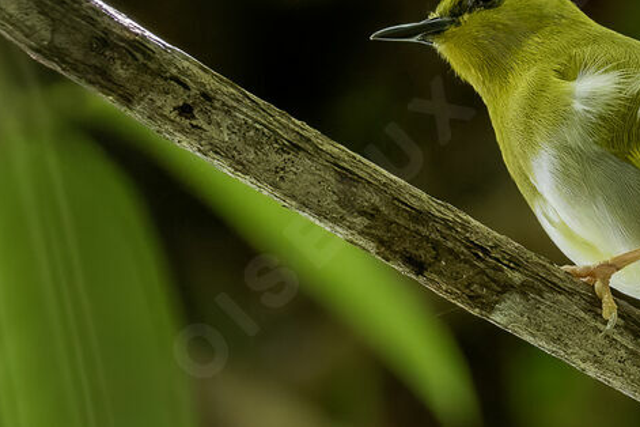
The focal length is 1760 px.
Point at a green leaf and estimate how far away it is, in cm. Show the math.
Pixel: (330, 279)
Edge pixels: (99, 102), (477, 407)
Span in pixels = √((477 - 99)² + (407 - 102)²) = 486 px
Real span ≈ 10.2 cm
Depth = focal length × real span / span in pixels = 1760 × 10.2 / 486 = 36.9 cm
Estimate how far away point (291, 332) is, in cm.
49.8
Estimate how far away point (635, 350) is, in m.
0.29
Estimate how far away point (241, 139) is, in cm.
27.0
